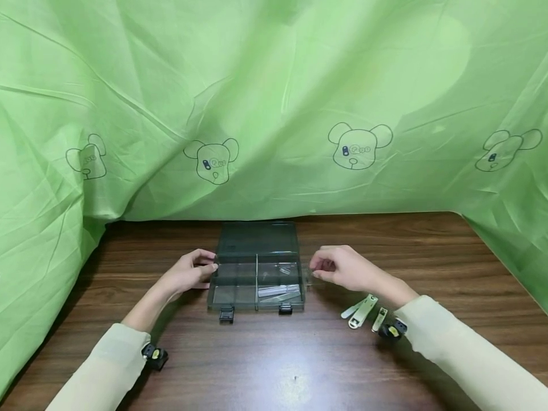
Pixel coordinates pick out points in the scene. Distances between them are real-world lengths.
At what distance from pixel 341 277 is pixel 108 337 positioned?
38.9 cm

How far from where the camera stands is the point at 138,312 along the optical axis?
0.431 meters

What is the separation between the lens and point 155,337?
20.07 inches

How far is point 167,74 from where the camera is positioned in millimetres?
412

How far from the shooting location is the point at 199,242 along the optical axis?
70.6 cm

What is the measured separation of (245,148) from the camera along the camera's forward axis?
0.517 metres

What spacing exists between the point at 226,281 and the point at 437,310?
1.309 feet

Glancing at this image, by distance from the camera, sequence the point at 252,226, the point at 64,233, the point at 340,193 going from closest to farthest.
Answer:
the point at 64,233 → the point at 340,193 → the point at 252,226

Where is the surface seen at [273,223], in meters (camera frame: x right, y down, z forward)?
(-0.001, 0.055, 0.741)

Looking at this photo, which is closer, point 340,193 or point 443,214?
point 340,193

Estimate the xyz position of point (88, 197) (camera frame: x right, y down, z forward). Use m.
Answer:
(-0.429, -0.021, 0.597)

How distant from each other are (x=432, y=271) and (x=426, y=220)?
7.60 inches

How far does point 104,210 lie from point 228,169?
0.330 m

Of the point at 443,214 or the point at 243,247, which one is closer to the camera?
the point at 243,247

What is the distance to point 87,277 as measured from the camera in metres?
0.606

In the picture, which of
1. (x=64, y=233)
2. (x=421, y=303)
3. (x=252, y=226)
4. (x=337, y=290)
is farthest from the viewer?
(x=252, y=226)

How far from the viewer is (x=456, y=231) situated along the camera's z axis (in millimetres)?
719

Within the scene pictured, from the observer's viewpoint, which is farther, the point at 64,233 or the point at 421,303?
the point at 64,233

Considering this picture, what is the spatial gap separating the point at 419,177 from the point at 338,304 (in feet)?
1.209

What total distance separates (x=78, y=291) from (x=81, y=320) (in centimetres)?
8.0

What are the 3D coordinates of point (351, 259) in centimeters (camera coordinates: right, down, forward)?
(13.9, 10.8, 48.0)

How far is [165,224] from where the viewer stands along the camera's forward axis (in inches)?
29.32

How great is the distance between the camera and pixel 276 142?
0.519 metres
